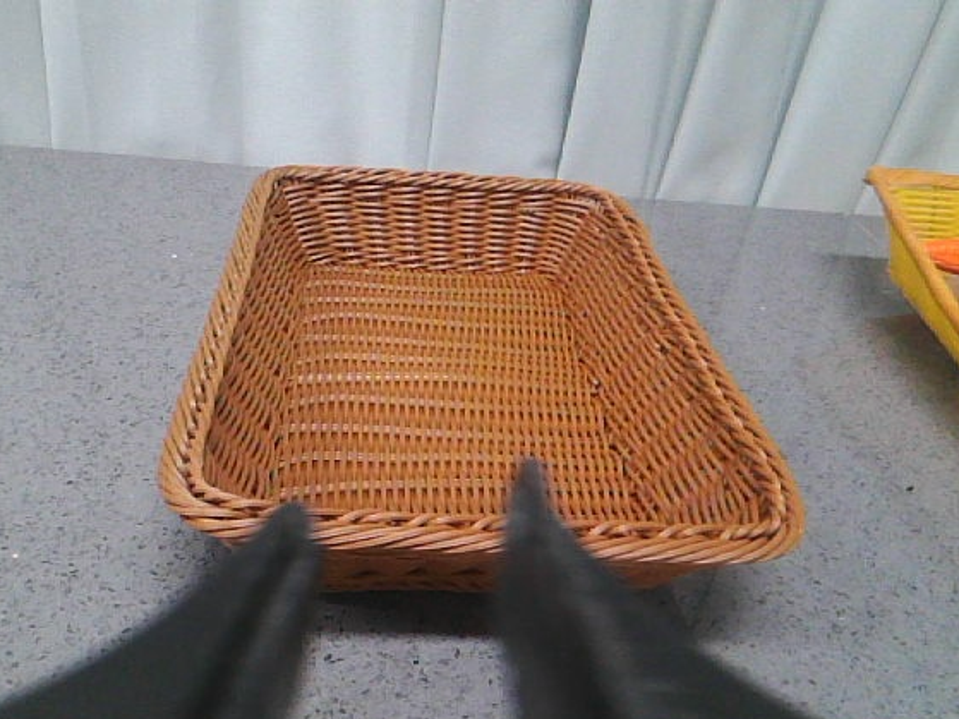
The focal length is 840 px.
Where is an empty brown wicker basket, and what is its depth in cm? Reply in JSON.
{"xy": [477, 531], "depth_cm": 29.1}
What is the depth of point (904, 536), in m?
0.41
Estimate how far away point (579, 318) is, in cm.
51.8
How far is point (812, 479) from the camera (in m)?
0.44
